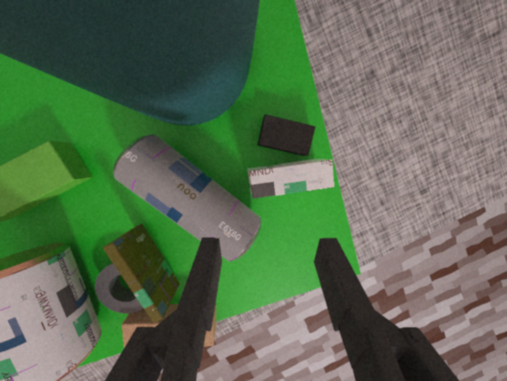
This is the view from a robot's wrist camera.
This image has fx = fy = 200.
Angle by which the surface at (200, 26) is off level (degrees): 90 degrees
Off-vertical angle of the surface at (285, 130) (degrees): 90 degrees
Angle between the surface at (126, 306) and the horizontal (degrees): 0 degrees
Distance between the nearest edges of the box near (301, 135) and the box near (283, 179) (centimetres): 0.5 cm
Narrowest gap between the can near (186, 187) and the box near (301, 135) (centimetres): 5.5 cm
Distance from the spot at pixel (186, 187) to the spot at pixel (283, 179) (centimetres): 8.3 cm
